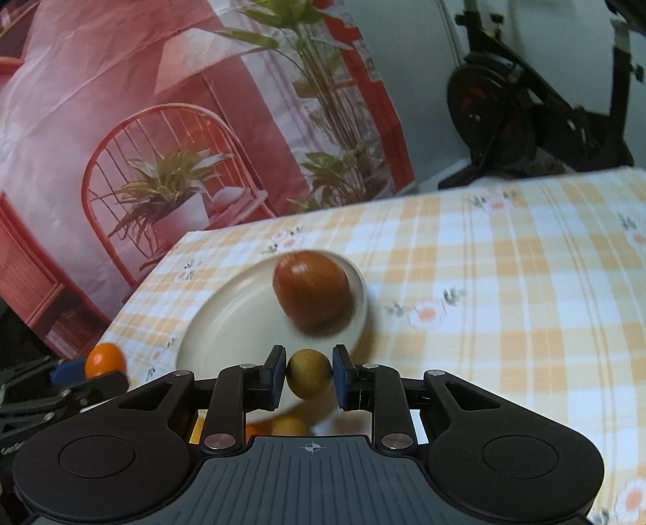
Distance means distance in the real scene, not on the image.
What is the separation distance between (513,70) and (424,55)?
1.700 ft

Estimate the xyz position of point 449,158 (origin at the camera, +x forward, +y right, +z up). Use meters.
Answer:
(1.295, 0.701, 0.618)

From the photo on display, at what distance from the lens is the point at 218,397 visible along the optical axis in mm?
76

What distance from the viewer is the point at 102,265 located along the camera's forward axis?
1.983 feet

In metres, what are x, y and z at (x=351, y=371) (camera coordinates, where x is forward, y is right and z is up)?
(0.105, 0.015, -0.032)

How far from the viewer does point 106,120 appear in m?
0.480

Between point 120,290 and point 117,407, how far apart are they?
0.729 meters

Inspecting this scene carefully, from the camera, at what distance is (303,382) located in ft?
0.416

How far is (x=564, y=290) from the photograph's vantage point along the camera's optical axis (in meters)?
0.171

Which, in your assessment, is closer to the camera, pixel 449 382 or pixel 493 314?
pixel 449 382

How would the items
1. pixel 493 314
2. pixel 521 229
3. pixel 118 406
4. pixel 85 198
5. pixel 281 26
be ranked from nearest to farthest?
pixel 118 406, pixel 493 314, pixel 521 229, pixel 85 198, pixel 281 26

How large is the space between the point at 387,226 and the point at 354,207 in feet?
0.284

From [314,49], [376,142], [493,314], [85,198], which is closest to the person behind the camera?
[493,314]

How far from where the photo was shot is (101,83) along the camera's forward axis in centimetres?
43.3

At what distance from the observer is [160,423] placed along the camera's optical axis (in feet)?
0.191

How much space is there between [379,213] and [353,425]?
0.263 meters

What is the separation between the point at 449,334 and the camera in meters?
0.201

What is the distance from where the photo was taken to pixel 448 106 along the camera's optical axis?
108.0 cm

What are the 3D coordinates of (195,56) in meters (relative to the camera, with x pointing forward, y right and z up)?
(0.514, -0.264, 0.522)

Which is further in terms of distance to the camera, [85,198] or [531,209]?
[85,198]

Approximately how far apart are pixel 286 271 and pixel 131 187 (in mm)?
547

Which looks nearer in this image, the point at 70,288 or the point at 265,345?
the point at 265,345

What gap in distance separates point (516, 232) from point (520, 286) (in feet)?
0.231
